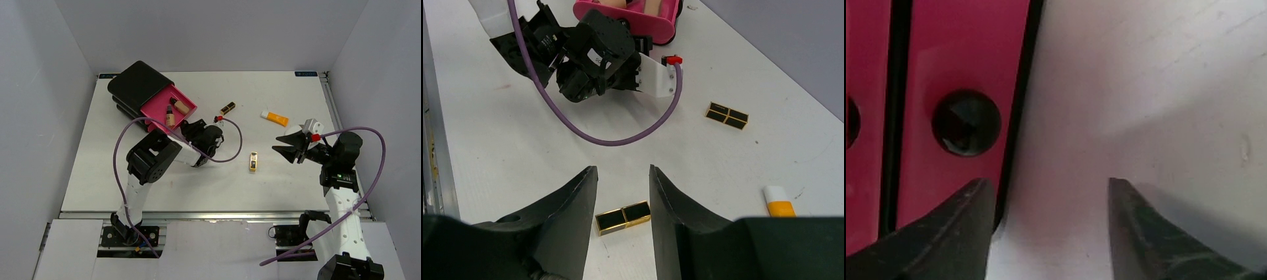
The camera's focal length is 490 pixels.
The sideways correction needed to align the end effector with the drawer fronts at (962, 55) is 1.7 inches to the left.
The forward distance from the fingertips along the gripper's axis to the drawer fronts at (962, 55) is 3.5 inches.
